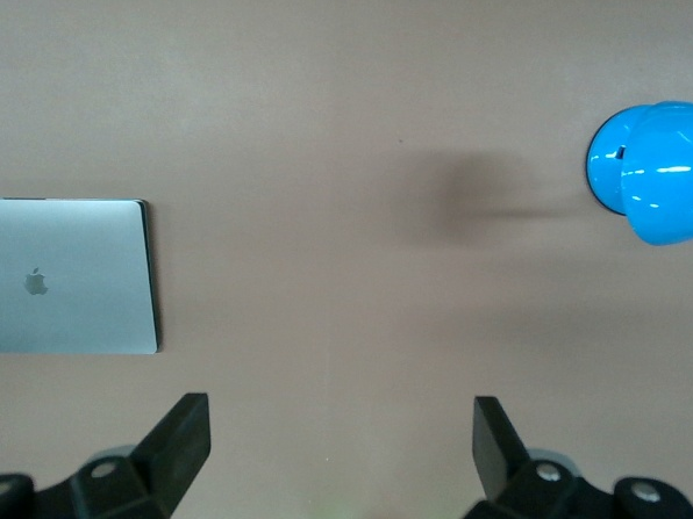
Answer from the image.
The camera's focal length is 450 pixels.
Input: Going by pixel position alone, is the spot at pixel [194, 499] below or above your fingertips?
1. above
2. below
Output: 2. below
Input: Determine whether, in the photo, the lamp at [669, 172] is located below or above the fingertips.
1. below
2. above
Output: 2. above
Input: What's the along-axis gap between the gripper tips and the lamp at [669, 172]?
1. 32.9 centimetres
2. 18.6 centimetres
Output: 2. 18.6 centimetres
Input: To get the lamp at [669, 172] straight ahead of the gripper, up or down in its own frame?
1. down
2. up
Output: 2. up
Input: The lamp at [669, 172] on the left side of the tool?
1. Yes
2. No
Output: 2. No
